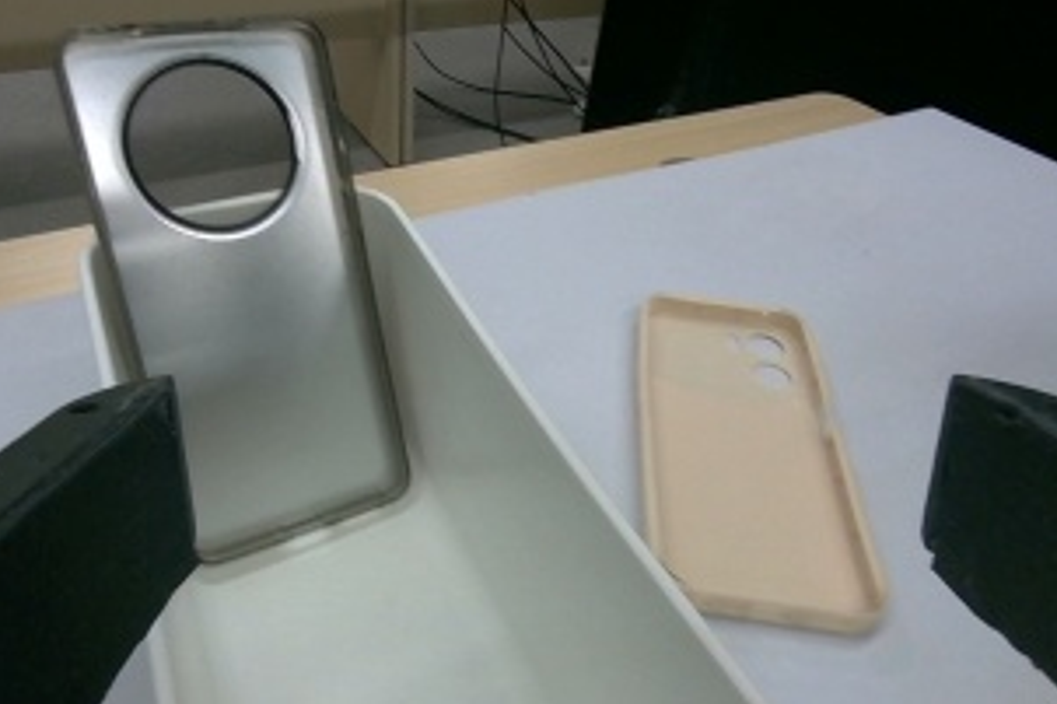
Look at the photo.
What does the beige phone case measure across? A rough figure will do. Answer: Probably around 84 mm.
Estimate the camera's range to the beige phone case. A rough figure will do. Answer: Looks like 287 mm.
